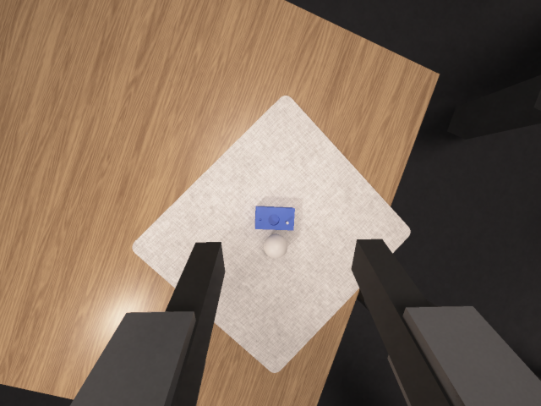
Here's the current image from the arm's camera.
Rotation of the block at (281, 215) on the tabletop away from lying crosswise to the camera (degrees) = 3
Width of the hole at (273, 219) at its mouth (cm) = 2.0
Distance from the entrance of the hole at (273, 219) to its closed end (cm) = 0.7
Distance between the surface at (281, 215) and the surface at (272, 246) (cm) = 5.8
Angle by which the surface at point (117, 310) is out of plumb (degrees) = 90
